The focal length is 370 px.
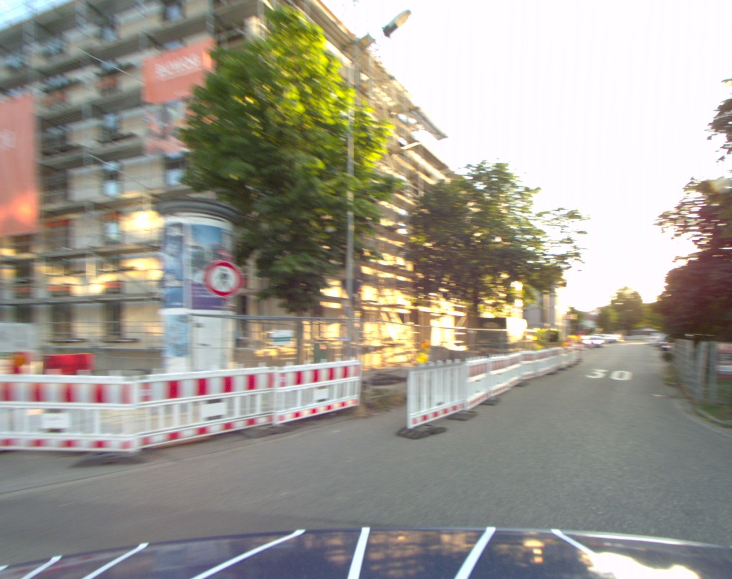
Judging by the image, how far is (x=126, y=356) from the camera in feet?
52.2

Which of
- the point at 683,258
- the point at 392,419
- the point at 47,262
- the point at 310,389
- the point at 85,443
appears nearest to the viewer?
the point at 85,443

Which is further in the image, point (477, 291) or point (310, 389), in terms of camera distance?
point (477, 291)

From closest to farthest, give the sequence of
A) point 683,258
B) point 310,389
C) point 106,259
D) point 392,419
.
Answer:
point 310,389, point 392,419, point 683,258, point 106,259

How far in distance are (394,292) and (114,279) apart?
1393cm

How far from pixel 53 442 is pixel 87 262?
14875mm

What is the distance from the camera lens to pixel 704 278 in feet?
39.7

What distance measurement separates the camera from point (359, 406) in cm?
778

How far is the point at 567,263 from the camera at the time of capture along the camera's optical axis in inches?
666

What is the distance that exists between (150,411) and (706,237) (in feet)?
56.6

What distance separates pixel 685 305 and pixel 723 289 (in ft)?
4.06

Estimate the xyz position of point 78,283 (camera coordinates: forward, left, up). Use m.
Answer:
(17.30, 13.26, 0.18)

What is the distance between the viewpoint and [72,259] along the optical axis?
660 inches

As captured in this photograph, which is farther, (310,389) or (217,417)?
(310,389)

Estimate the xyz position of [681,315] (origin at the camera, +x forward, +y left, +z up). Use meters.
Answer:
(13.82, -11.80, -1.02)

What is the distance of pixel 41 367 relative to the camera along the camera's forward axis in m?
9.61

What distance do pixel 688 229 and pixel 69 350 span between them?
2606 cm

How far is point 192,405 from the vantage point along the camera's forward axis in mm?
5158

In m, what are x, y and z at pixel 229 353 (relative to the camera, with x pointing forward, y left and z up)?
(7.59, 2.85, -1.36)

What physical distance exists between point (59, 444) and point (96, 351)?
1328 cm

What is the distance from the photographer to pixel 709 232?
1306 cm

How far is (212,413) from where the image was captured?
252 inches

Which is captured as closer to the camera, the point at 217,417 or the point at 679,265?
the point at 217,417
